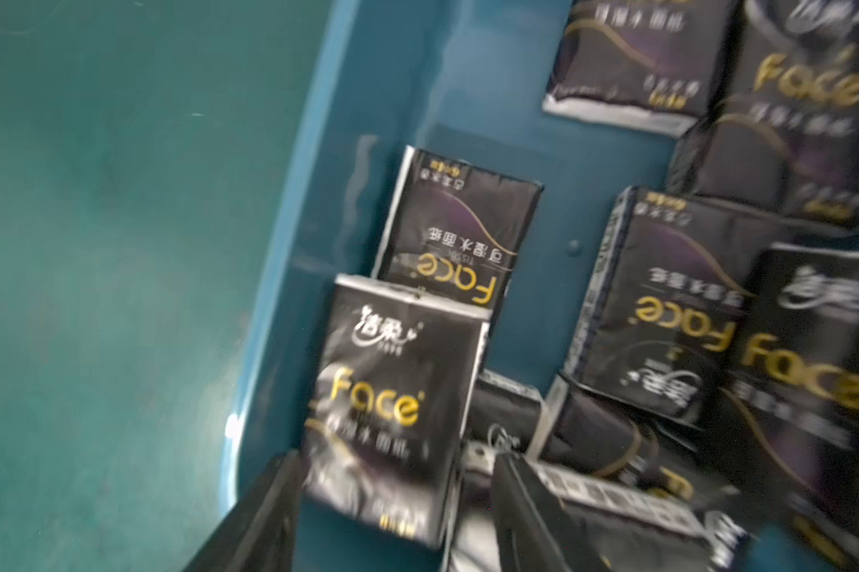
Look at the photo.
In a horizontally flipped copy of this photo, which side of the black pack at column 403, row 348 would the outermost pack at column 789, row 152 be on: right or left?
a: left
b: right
a
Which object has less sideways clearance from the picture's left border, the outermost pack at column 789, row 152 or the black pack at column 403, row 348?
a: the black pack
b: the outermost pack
a
